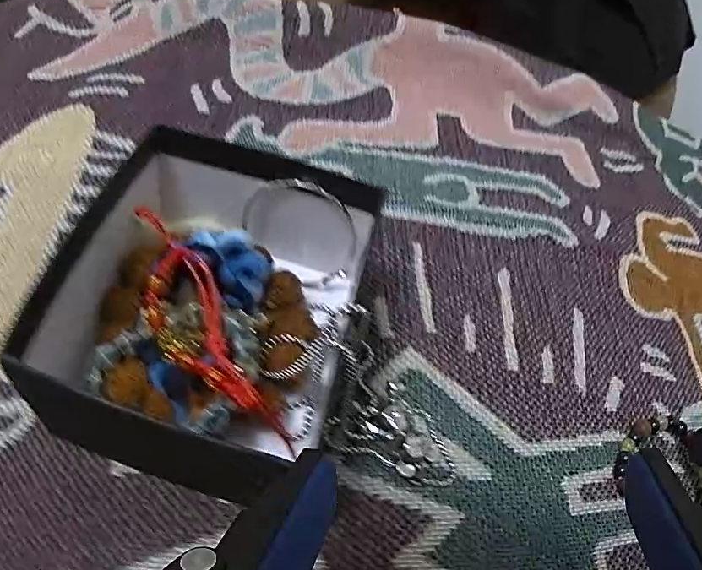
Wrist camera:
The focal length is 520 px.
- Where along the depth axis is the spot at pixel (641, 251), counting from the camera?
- 313 mm
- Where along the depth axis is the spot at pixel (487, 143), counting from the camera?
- 347 mm
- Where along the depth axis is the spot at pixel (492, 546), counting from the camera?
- 179 mm
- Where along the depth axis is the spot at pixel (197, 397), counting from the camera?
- 170 mm
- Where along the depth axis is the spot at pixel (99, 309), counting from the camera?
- 187 mm
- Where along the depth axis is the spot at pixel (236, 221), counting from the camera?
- 227 mm
